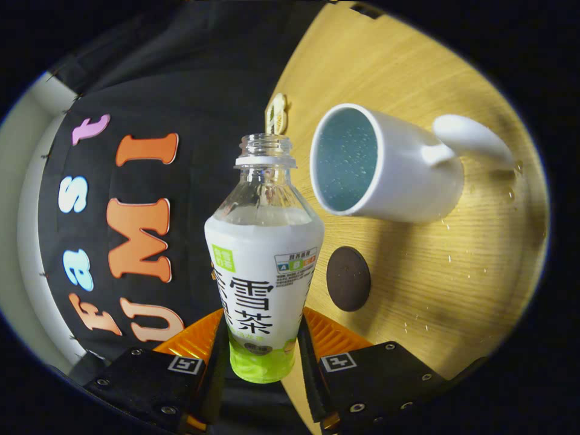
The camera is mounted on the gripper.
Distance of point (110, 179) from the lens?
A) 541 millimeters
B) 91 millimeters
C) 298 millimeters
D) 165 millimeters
A
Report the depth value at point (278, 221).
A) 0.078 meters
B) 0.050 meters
A
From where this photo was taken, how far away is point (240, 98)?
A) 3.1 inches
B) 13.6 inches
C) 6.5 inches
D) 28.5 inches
D
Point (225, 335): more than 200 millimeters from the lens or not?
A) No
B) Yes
A
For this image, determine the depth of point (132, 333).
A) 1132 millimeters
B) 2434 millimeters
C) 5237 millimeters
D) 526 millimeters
D
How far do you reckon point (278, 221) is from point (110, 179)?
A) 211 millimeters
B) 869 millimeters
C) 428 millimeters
B
